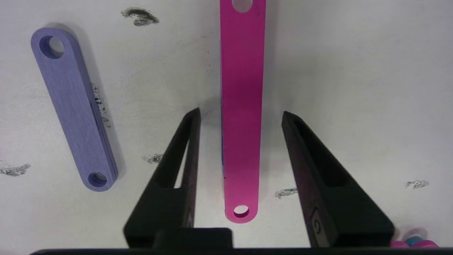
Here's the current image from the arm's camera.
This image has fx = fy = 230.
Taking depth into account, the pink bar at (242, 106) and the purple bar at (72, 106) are 85 millimetres apart.
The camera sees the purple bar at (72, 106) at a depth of 114 millimetres.
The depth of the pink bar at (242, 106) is 112 millimetres.
